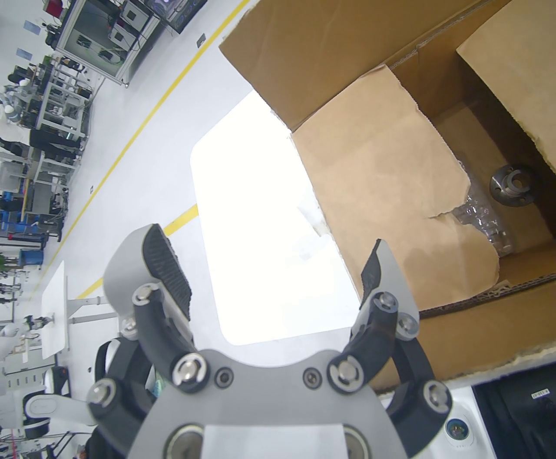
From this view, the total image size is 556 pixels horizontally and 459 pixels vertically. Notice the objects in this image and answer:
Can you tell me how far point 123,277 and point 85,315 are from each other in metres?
3.54

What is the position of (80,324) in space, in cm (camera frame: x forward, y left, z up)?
(278.0, 271.6, -132.7)

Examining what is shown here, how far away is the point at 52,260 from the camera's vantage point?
4189 millimetres

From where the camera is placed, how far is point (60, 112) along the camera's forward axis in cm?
349.1

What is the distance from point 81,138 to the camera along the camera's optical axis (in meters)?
3.62

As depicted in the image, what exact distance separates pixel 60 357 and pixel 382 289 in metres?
5.35

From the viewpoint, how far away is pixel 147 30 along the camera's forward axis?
2290 millimetres

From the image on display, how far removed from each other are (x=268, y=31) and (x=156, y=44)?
11.417 ft

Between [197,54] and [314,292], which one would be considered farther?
[197,54]

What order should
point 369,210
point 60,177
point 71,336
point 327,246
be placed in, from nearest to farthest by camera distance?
point 369,210 → point 327,246 → point 71,336 → point 60,177

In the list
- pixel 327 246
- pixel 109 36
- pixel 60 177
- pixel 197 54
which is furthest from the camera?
pixel 60 177

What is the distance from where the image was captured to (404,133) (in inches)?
7.26

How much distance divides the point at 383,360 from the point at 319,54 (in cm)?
24.3

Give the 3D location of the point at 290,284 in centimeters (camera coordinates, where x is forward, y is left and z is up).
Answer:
(41.6, -4.0, -10.6)

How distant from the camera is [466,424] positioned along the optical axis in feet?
1.30

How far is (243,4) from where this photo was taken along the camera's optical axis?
1.59m

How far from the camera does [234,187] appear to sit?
0.53 m

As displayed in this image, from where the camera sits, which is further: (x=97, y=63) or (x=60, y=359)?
(x=60, y=359)

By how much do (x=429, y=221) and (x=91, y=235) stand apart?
3.81 metres

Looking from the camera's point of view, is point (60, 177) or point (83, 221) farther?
point (60, 177)

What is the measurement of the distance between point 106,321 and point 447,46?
10.364ft

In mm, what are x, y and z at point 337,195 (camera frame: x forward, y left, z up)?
(214, -69, 37)

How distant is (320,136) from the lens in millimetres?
234
